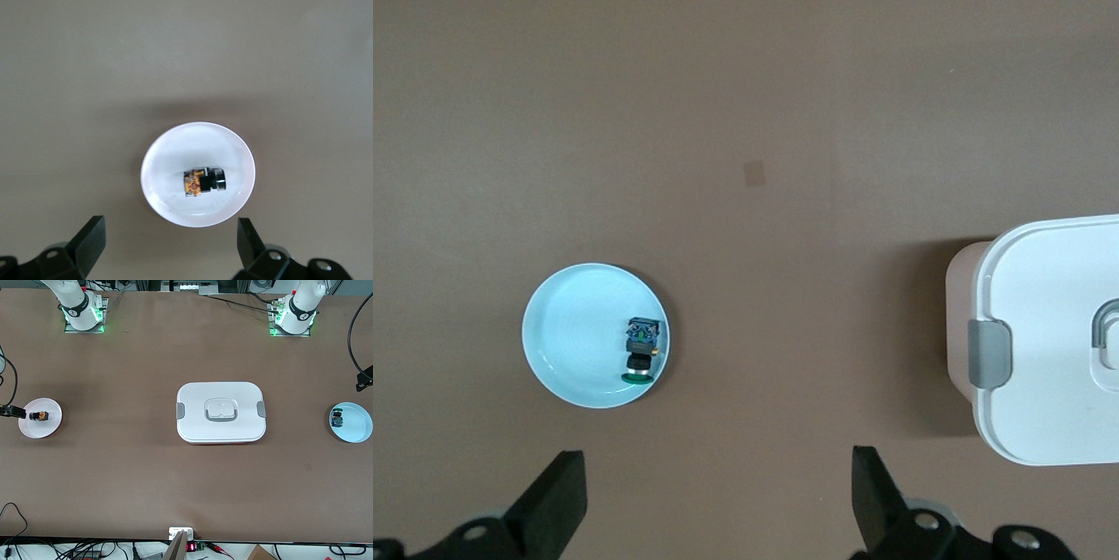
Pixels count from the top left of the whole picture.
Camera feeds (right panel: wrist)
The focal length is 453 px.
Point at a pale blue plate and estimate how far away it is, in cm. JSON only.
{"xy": [572, 328], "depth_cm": 57.6}
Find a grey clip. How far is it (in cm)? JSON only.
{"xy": [991, 353], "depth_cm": 41.3}
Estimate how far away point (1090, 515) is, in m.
0.592
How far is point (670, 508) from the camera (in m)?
0.603
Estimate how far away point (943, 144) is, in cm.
54.2
